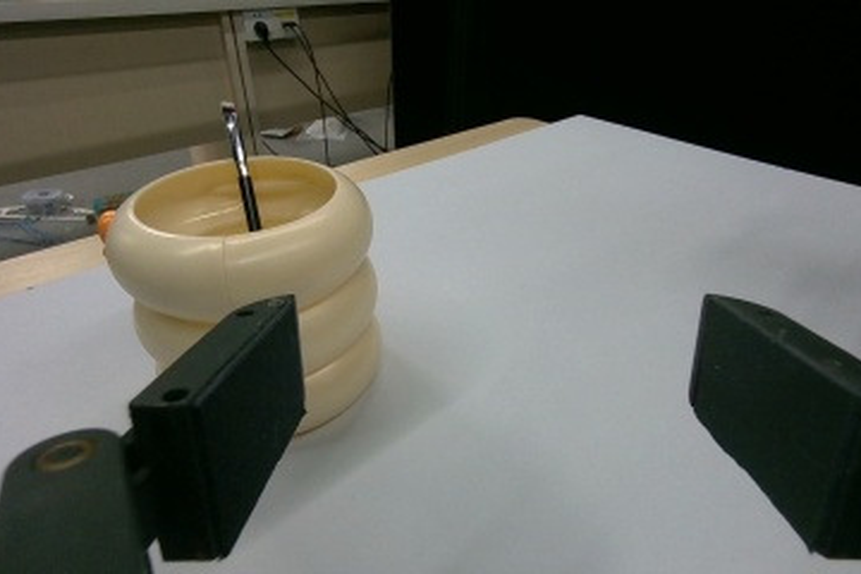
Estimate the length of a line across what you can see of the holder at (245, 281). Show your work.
Actual size ~ 9.2 cm
Opposite edges: (135, 304), (376, 288)
Size in the image = sqrt((376 - 135)**2 + (304 - 288)**2) = 242 px
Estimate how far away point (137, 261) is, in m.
0.181
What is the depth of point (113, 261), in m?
0.187
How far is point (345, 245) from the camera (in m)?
0.200
